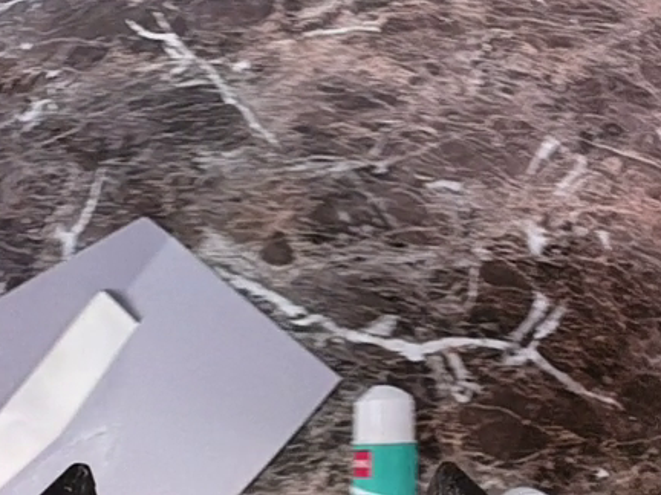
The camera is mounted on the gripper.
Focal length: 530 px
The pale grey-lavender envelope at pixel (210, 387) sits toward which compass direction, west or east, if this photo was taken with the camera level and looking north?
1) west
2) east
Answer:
1
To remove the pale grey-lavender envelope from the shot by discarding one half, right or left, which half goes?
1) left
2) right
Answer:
1
